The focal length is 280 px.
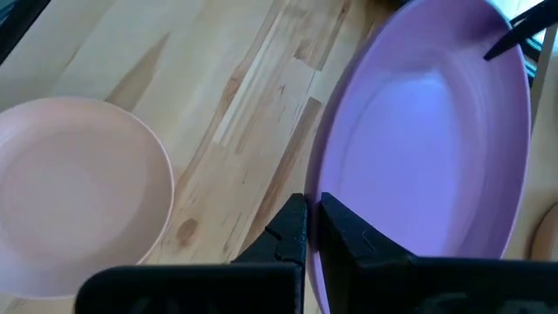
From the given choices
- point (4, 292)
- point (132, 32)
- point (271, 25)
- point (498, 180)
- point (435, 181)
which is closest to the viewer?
point (435, 181)

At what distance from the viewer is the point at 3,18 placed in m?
0.299

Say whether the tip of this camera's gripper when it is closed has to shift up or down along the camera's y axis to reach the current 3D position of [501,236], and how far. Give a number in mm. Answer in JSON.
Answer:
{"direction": "down", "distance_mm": 35}

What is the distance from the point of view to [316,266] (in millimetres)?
98

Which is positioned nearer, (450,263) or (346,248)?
(450,263)

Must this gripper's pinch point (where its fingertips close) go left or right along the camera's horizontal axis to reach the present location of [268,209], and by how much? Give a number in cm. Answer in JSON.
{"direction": "left", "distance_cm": 3.0}

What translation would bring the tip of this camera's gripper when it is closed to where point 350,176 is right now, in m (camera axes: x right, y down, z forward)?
(0.022, -0.009, 0.029)

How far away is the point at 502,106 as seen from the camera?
0.615ft

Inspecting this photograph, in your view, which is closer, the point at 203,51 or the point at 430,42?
the point at 430,42

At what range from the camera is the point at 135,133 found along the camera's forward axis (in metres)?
0.308

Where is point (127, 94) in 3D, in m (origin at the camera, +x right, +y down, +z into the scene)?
(-0.181, -0.073, 0.324)

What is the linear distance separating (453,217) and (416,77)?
3.82 inches

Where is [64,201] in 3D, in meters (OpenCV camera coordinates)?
(-0.231, 0.045, 0.293)

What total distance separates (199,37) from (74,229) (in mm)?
262

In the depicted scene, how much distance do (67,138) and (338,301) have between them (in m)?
0.338

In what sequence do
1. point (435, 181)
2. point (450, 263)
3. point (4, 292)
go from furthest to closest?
point (4, 292) > point (435, 181) > point (450, 263)

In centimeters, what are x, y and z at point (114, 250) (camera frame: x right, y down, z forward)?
(-18.3, 10.1, 30.2)

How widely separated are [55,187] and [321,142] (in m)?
0.317

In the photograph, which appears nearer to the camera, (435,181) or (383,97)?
(383,97)

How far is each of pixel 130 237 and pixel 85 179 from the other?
0.079m

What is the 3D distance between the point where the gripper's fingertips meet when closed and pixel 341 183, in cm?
3.2

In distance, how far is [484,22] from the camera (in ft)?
0.510

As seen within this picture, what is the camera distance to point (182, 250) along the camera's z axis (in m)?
0.320

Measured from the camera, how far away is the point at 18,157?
28.5 cm

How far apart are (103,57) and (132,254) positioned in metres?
0.225

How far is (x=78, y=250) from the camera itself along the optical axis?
0.962ft

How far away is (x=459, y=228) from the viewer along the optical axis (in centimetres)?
18.8
